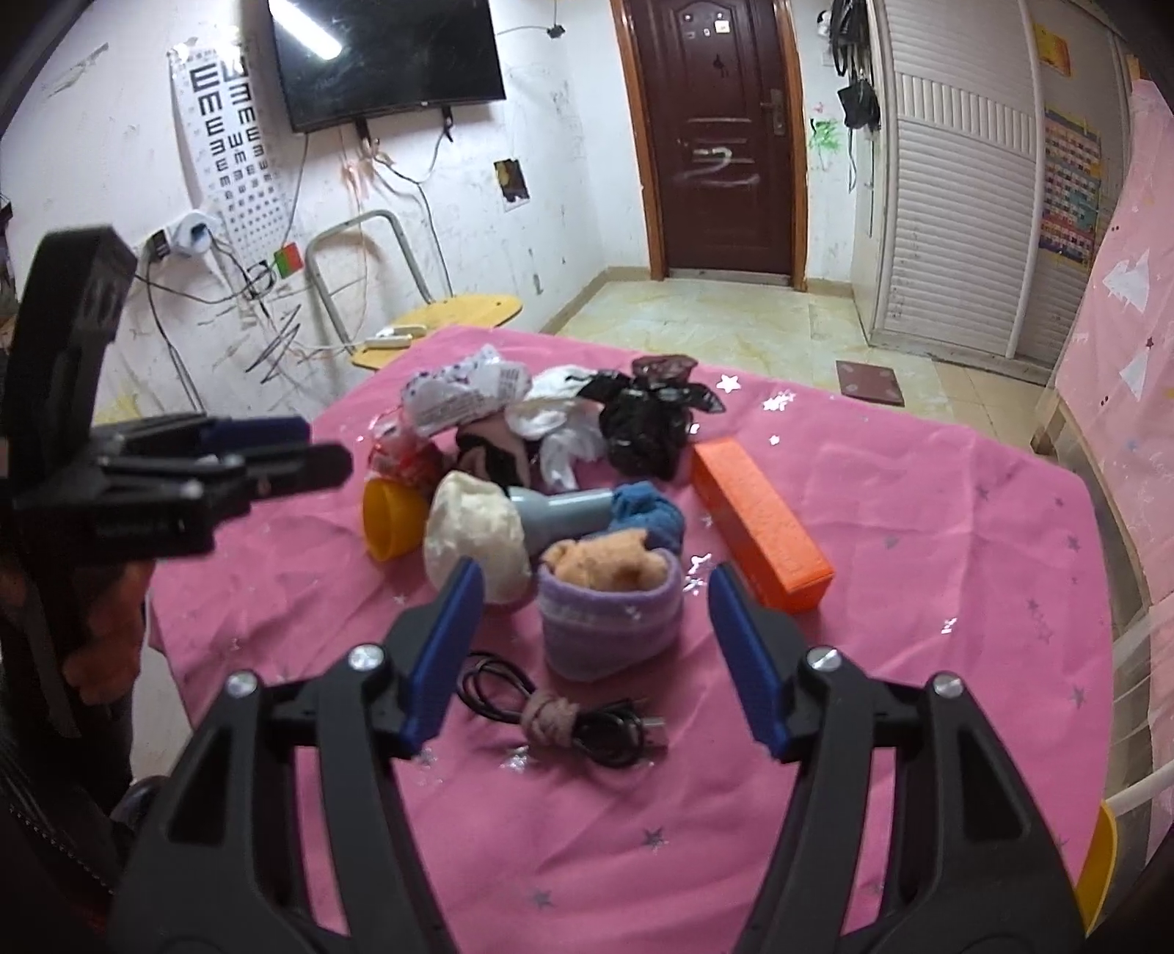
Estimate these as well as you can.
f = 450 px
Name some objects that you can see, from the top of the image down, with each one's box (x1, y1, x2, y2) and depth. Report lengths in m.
white plastic bag: [402, 346, 532, 437]; 0.201 m
black plastic bag: [578, 355, 726, 481]; 0.227 m
white plastic bag: [506, 365, 606, 492]; 0.240 m
orange box: [691, 439, 834, 613]; 0.156 m
yellow cup: [362, 478, 429, 562]; 0.202 m
blue cloth: [608, 481, 685, 556]; 0.185 m
brown plush toy: [542, 529, 669, 592]; 0.147 m
purple fabric basket: [538, 550, 683, 682]; 0.144 m
black coiled cable: [456, 651, 647, 768]; 0.132 m

